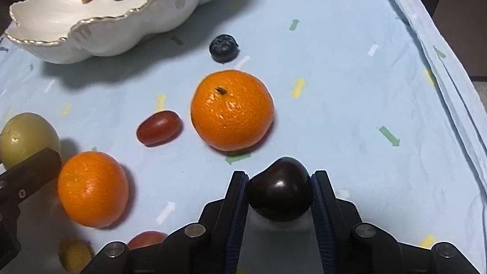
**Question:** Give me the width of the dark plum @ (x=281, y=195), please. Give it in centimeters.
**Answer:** About 2.8 cm across.

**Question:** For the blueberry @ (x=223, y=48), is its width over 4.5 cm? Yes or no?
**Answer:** no

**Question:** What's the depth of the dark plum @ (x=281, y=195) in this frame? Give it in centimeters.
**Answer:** It's 10.5 cm away.

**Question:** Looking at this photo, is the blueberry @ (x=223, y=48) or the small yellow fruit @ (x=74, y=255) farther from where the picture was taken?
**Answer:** That's the blueberry.

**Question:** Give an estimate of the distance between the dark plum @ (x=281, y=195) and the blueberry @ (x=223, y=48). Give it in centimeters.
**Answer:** roughly 12.0 cm

